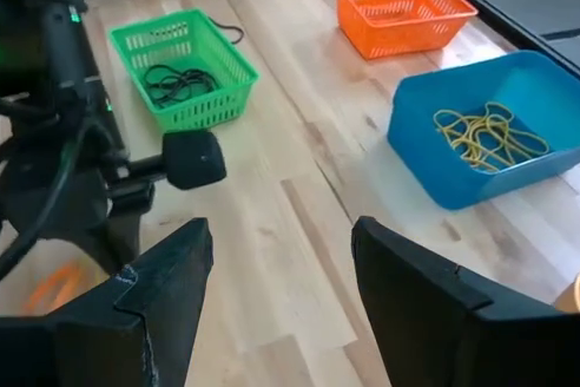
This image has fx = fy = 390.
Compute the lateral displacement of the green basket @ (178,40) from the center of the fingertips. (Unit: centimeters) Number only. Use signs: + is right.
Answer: -10.0
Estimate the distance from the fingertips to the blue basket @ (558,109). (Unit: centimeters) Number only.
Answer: 43.3
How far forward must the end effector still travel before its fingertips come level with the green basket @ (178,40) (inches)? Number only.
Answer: 15.7
